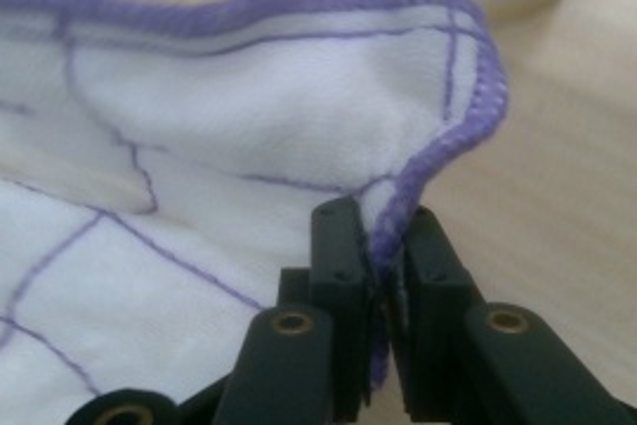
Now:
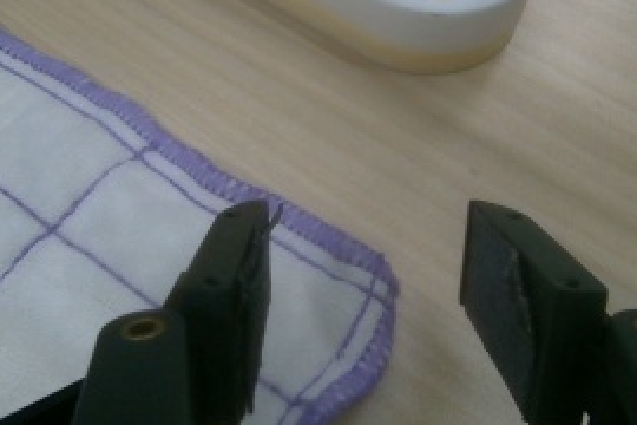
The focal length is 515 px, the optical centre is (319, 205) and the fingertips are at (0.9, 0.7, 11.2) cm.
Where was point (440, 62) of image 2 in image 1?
[501, 12]
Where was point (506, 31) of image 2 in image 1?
out of view
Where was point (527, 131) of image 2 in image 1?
[590, 68]
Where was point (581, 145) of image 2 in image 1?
out of view
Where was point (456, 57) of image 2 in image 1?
[517, 6]
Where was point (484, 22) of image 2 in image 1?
out of view
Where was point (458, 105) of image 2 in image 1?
[524, 49]
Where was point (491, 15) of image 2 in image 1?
out of view
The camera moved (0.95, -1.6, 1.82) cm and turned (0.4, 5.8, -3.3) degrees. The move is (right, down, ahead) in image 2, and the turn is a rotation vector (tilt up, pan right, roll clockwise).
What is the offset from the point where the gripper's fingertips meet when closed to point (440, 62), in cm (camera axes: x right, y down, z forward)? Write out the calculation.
Same point in image 1: (501, 12)
Lens distortion: small
With the camera's turn undone = (501, 12) rotated by (-0.4, -5.8, 3.3) degrees = (454, 31)
Parallax in y = 31 - 62 = -31 px
Pixels from centre = 31 - 205 = -174 px
Depth = (focal length × move down - pixels from centre × move ahead) / parallax = (515 × (-1.6) - (-174) × 1.82) / (-31) = (-824 - (-316.68)) / (-31) = -507.32 / (-31) = 16.4 cm
Right of the camera = (x - centre x) × depth / focal length = (440 - 319) × 16.4 / 515 = 3.9 cm
Down from the camera = (y - centre y) × depth / focal length = (62 - 205) × 16.4 / 515 = -4.6 cm
From the fingertips = (right, down, depth) - fingertips = (3.9, -4.6, 16.4) - (0.9, 0.7, 11.2) = (3.0, -5.3, 5.2) cm
Is that point where the fingertips would close? no
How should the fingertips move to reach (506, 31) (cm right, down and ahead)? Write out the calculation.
Same point in image 1: out of view, so can't triangulate
Depth by eye ≈ 16.1 cm
Right of the camera = (x - centre x) × depth / focal length = (506 - 319) × 16.1 / 515 = 5.8 cm
Down from the camera = (y - centre y) × depth / focal length = (31 - 205) × 16.1 / 515 = -5.4 cm
From the fingertips = (right, down, depth) - fingertips = (5.8, -5.4, 16.1) - (0.9, 0.7, 11.2) = (4.9, -6.1, 4.9) cm
Is that point where the fingertips would close? no
